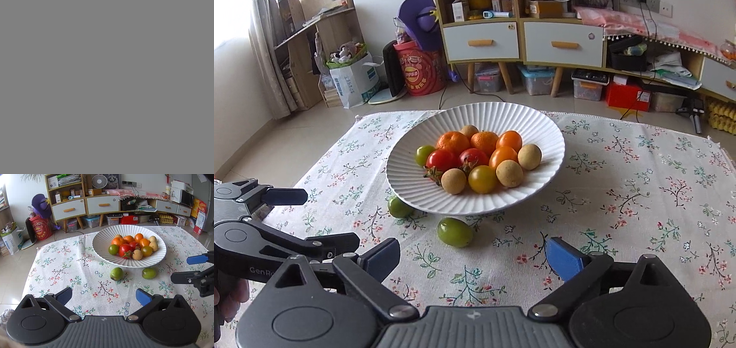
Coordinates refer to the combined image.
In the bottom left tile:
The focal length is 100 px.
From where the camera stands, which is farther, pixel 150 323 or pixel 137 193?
pixel 137 193

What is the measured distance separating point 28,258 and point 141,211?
57.30 inches

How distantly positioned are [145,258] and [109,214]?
1047 mm

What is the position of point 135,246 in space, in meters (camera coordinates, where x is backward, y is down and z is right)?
(-0.244, -0.049, 0.079)

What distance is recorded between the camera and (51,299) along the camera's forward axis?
83 mm

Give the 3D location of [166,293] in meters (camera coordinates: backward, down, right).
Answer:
(-0.186, 0.063, 0.140)

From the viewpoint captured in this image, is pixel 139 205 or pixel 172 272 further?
pixel 139 205

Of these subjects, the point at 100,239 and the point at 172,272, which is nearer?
the point at 172,272

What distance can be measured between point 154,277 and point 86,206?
103.2 centimetres

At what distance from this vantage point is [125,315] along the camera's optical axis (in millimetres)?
168

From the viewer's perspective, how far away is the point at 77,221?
1093 millimetres

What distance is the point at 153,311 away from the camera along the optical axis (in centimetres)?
6.6

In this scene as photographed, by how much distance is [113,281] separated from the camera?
22.5cm

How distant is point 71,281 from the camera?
9.12 inches

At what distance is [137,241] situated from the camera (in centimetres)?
27.6

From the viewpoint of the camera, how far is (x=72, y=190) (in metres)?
0.875

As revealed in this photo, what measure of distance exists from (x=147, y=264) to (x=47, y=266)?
11.13 inches
